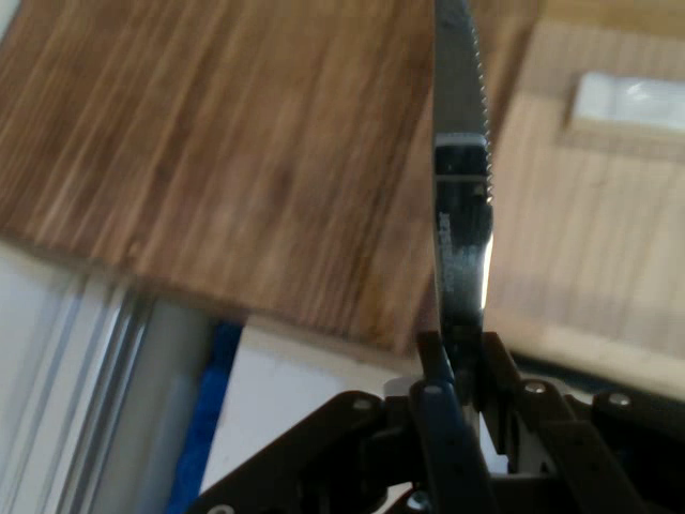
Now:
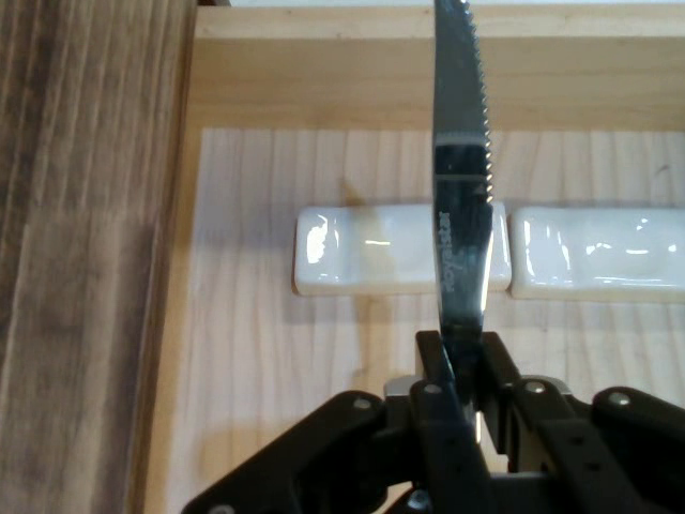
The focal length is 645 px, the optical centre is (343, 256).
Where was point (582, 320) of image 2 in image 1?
out of view
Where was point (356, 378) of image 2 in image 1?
[595, 188]
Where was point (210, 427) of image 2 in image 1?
hidden
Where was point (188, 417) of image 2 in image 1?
hidden
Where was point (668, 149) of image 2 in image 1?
out of view
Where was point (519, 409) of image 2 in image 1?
on the gripper
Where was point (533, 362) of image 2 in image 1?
out of view
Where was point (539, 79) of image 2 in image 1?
out of view
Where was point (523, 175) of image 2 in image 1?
out of view
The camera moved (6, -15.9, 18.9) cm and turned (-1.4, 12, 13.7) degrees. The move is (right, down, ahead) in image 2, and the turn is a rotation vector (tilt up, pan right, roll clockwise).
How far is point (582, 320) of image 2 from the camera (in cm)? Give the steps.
Match in image 1: out of view, so can't triangulate
Estimated depth: about 33.2 cm
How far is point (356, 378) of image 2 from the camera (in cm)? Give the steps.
Match in image 1: (595, 188)
Lens distortion: small
Without the rotation = (595, 188) rotated by (1.4, -12, -13.7) degrees = (427, 137)
Parallax in y = 137 - 378 = -241 px
Pixels from centre = 137 - 256 = -119 px
Depth = (focal length * move down - pixels from centre * move ahead) / parallax = (645 * (-15.9) - (-119) * 18.9) / (-241) = (-10255.5 - (-2249.1)) / (-241) = -8006.4 / (-241) = 33.2 cm
